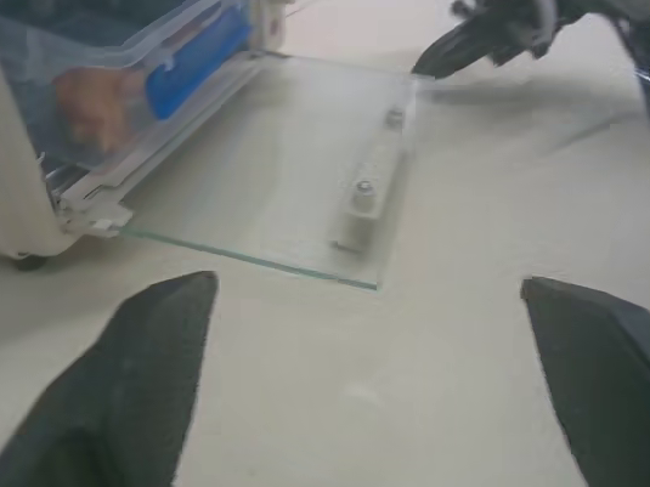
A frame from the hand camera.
1. how far apart the spot at 646,118 and the spot at 45,180
[cm] No need to be exact. Spell it out.
Forty-six centimetres
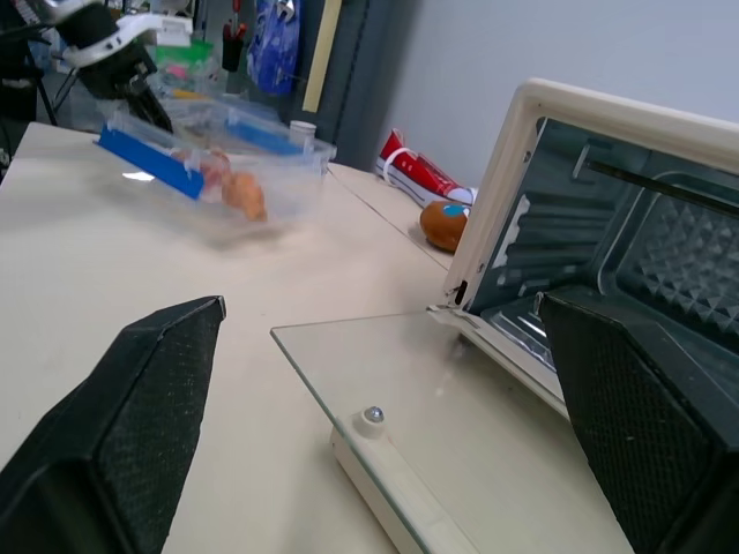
2. how far apart the spot at 430,181 and the spot at 368,255
[cm] No need to be exact. Spell it out.
Thirty centimetres
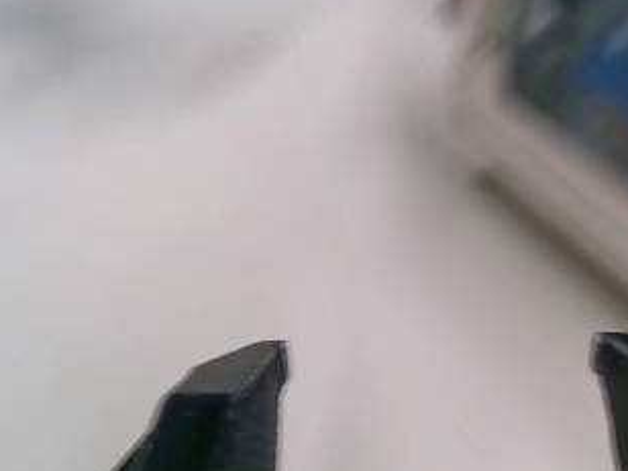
3. how far apart the spot at 580,206 and the spot at 592,21
[cm] No need to be exact. Spell it out.
Nine centimetres
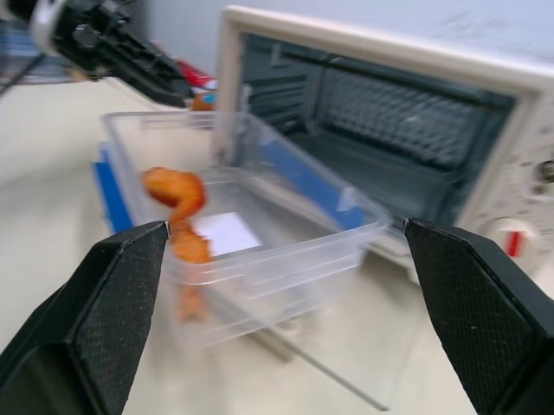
4. how far apart the spot at 99,251 and the spot at 35,219
[cm] No need to be exact. Spell it out.
Thirty centimetres
